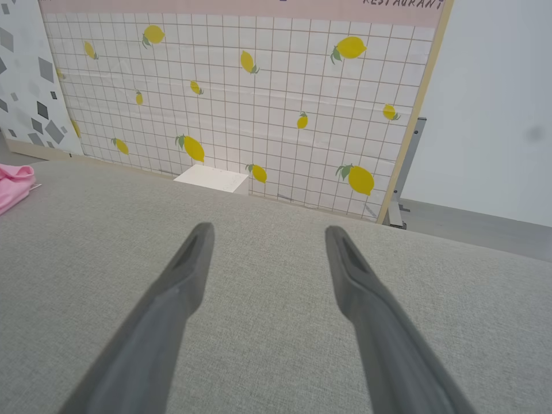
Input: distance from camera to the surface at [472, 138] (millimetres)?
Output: Roughly 896 mm.
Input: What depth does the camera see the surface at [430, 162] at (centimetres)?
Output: I'd estimate 96.6 cm.
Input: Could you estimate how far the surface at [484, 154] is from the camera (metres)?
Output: About 0.909 m.
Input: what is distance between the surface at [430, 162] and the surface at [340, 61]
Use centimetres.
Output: That's roughly 47.1 cm.
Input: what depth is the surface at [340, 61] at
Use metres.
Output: I'd estimate 0.740 m.
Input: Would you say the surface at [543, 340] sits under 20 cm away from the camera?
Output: No.
